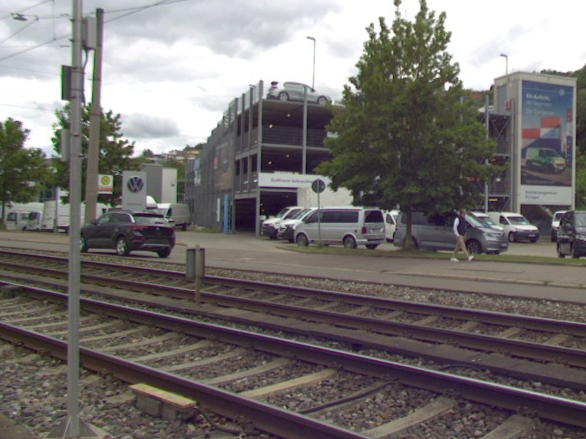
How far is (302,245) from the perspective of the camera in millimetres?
31061

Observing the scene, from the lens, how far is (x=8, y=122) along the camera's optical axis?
4954cm

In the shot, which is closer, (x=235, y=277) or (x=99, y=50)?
(x=235, y=277)

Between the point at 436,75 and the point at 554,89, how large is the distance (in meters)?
23.1

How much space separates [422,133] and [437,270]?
5.99m

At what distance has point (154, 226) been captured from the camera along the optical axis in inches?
852

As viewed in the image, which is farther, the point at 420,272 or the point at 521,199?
the point at 521,199

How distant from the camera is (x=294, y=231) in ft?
105

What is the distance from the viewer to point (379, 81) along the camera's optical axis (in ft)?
72.7

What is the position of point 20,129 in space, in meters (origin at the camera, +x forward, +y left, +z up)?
(48.44, 18.85, 6.29)

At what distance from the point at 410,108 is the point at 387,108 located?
823 mm

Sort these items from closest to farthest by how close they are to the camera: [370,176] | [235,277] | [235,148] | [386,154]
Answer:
1. [235,277]
2. [386,154]
3. [370,176]
4. [235,148]

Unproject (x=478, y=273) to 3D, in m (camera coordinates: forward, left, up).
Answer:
(17.79, -5.28, -1.51)

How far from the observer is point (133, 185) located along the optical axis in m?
37.3

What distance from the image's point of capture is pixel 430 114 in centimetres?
2311

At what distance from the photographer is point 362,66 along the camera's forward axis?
23935 mm

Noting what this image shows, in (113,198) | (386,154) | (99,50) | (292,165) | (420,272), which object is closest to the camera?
(420,272)

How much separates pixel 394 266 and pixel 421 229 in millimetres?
7627

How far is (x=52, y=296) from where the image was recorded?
10596mm

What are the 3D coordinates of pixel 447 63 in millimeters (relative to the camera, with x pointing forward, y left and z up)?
(23055, -5712, 5647)

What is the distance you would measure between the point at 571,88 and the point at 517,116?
17.3 ft

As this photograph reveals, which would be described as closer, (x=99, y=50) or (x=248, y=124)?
(x=99, y=50)

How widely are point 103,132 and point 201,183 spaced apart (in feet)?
74.3
